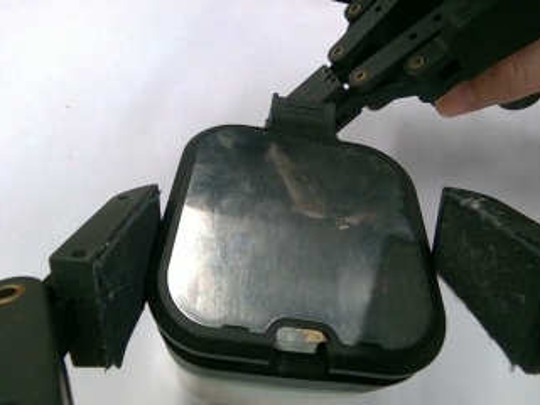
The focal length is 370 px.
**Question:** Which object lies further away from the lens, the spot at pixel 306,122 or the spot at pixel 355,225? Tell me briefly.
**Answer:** My answer is the spot at pixel 306,122.

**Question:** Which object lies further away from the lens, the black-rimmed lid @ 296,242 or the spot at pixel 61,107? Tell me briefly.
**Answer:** My answer is the spot at pixel 61,107.

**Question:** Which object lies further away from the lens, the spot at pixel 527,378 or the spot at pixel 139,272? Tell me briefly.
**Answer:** My answer is the spot at pixel 527,378.

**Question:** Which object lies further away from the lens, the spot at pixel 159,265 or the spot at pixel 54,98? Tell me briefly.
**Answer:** My answer is the spot at pixel 54,98.

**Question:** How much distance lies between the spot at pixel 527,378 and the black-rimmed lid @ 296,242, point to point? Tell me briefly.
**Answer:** About 16.6 centimetres apart.

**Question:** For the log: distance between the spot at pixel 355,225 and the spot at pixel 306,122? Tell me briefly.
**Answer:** About 4.4 centimetres.

